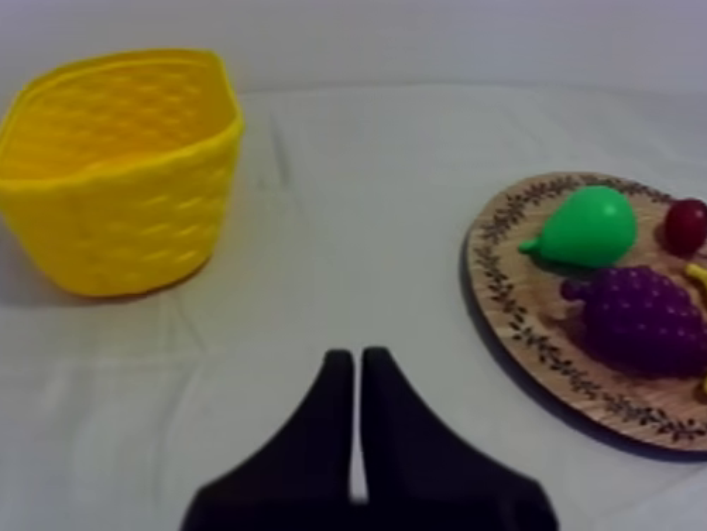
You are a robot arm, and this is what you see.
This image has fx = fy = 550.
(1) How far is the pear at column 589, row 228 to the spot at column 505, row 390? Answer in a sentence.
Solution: The distance from the pear at column 589, row 228 to the spot at column 505, row 390 is 6.1 in.
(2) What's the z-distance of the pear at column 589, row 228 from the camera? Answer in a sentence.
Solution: The camera is separated from the pear at column 589, row 228 by 16.0 in.
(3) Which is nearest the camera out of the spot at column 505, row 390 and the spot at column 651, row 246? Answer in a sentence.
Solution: Between the spot at column 505, row 390 and the spot at column 651, row 246, the one more in the foreground is the spot at column 505, row 390.
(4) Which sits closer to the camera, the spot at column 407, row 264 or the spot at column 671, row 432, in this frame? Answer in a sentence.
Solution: Measured from the camera, the closer of the spot at column 407, row 264 and the spot at column 671, row 432 is the spot at column 671, row 432.
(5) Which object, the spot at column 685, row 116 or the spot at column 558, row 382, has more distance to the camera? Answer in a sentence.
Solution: Comparing how far the spot at column 685, row 116 and the spot at column 558, row 382 are from the camera, the farther is the spot at column 685, row 116.
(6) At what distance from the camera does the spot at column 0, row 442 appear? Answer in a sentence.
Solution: The spot at column 0, row 442 appears at a camera distance of 11.3 in.
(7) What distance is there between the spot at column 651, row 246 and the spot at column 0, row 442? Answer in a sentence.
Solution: A string stretched from the spot at column 651, row 246 to the spot at column 0, row 442 would measure 22.1 in.
